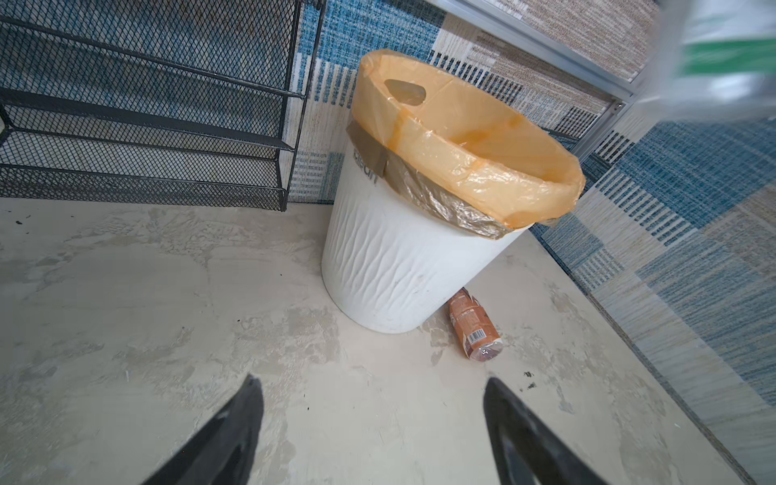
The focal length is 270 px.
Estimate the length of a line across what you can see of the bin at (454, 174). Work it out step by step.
True span ≈ 37.1 cm
Edge pixels: (371, 329), (486, 94)
Apparent span = sqrt((486 - 371)^2 + (329 - 94)^2) = 262 px
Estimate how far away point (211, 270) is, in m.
0.40
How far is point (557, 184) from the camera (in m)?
0.23
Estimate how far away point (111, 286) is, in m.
0.34
